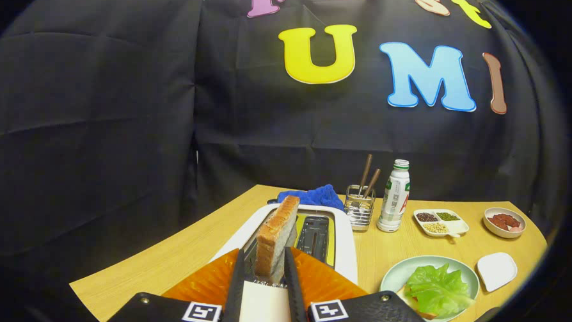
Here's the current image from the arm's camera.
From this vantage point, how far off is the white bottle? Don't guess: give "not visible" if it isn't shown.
About 18.2 in.
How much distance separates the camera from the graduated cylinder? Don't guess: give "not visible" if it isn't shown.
not visible
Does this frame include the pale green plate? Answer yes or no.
Yes.
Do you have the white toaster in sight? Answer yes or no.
Yes.
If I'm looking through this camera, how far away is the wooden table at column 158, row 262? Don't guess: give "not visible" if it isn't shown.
About 12.4 in.
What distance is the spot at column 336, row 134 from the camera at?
About 30.4 in.
